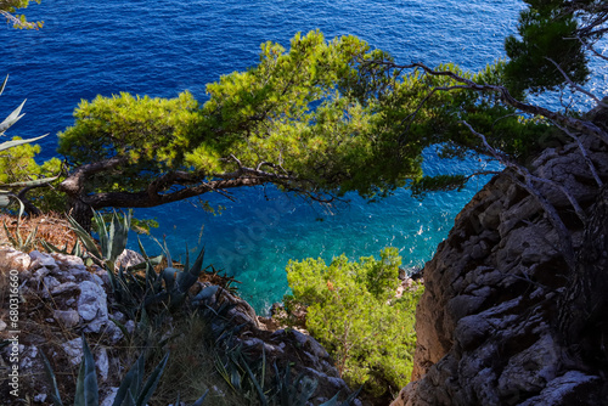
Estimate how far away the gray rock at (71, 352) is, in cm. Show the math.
Edges: (75, 337), (75, 365)
Actual span ≈ 24.8 cm
Span in the image = 365 - 337 = 28 px
Focal length ≈ 400 px
Distance = focal length · actual span / span in the image = 400 · 24.8 / 28 = 354.3 cm
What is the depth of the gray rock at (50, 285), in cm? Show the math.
Edges: (42, 283), (60, 283)
Actual span ≈ 18.7 cm
Span in the image = 60 - 42 = 18 px
Distance = focal length · actual span / span in the image = 400 · 18.7 / 18 = 415.6 cm
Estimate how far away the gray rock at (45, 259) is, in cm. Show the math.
Edges: (28, 254), (58, 267)
Actual span ≈ 35.3 cm
Span in the image = √((58 - 28)² + (267 - 254)²) = 33 px
Distance = focal length · actual span / span in the image = 400 · 35.3 / 33 = 427.9 cm
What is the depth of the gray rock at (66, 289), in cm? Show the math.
Edges: (50, 291), (79, 286)
Actual span ≈ 29.9 cm
Span in the image = √((79 - 50)² + (291 - 286)²) = 29 px
Distance = focal length · actual span / span in the image = 400 · 29.9 / 29 = 412.4 cm
